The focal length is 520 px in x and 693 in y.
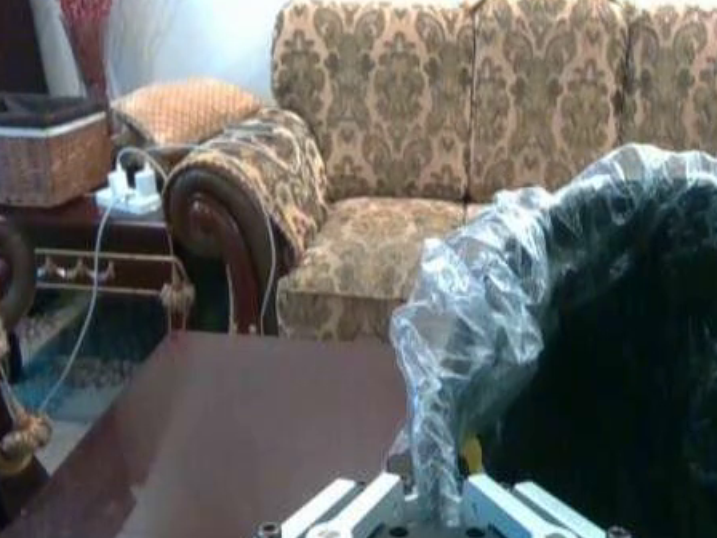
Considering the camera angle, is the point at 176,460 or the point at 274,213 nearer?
the point at 176,460

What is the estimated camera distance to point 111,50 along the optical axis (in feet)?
7.827

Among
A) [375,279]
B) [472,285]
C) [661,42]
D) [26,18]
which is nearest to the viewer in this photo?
[472,285]

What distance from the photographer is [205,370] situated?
40.06 inches

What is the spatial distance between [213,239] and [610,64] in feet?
4.684

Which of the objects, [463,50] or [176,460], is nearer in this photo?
[176,460]

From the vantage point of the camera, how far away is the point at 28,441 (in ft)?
4.034

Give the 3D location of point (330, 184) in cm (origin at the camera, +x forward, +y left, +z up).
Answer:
(199.0, 10.1, 23.9)

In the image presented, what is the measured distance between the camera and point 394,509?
0.171 m

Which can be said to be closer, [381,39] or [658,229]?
[658,229]

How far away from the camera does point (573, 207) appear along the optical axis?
254mm

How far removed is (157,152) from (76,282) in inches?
16.19

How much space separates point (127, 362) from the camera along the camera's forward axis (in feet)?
5.999

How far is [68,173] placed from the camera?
175.1 cm

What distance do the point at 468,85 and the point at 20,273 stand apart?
4.735 feet

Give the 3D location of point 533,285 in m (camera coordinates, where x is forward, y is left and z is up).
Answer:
(0.226, -0.078, -0.005)

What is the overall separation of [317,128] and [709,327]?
1811mm

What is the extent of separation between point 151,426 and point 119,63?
188.3cm

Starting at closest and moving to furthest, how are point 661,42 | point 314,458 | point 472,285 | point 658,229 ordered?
point 472,285, point 658,229, point 314,458, point 661,42

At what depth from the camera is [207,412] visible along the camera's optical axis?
913mm

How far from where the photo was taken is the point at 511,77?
6.126 feet

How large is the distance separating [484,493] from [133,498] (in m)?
0.726

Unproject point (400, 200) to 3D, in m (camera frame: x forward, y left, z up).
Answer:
(1.917, -0.160, 0.189)
